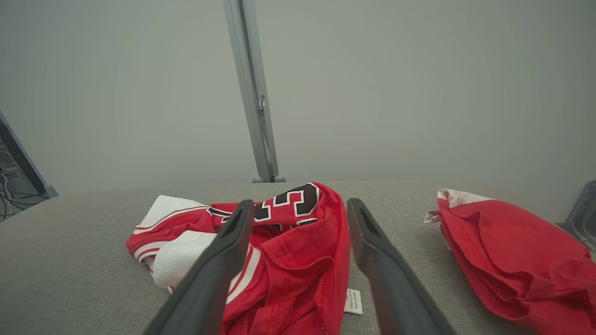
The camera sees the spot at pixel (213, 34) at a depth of 60 centimetres.
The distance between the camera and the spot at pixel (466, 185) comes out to 43 centimetres.
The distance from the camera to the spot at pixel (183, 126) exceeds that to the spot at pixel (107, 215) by 32 centimetres.
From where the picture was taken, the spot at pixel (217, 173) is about 82 centimetres away.
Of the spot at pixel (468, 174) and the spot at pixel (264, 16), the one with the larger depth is the spot at pixel (468, 174).
